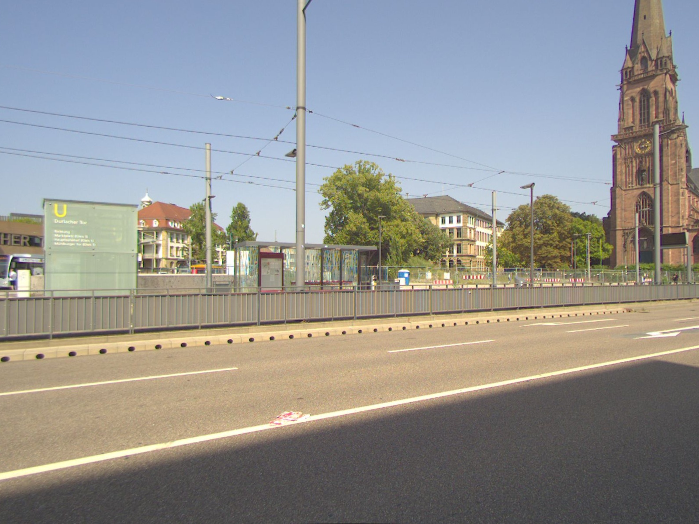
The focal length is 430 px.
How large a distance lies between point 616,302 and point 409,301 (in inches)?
478

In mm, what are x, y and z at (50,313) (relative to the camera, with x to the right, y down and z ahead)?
(-5977, 991, 8645)

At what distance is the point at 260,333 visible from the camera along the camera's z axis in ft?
33.6

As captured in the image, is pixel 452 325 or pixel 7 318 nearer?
pixel 7 318

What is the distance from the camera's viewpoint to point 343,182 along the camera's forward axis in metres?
74.6

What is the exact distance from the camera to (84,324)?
893 cm

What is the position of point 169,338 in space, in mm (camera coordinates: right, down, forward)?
(-3848, 1566, 9237)

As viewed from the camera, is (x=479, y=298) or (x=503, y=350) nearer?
(x=503, y=350)

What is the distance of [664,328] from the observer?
1094cm

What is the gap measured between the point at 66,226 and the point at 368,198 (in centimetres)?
5924

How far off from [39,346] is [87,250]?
38.6 ft

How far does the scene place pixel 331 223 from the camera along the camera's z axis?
7671 centimetres

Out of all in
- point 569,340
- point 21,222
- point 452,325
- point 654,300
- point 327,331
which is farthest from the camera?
point 21,222

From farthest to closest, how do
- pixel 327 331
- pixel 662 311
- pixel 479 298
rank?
pixel 662 311, pixel 479 298, pixel 327 331

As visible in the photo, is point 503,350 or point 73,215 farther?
point 73,215

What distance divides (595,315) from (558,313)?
3.92 ft

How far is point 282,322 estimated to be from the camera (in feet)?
36.3

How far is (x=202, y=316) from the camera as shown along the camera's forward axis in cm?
1020

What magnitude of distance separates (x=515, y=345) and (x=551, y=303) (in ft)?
31.8

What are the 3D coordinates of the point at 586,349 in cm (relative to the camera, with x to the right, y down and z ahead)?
(444, 156, 799)

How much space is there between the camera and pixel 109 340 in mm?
8832

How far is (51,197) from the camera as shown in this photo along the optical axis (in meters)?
17.6

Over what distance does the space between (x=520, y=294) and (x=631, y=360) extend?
9.42 m
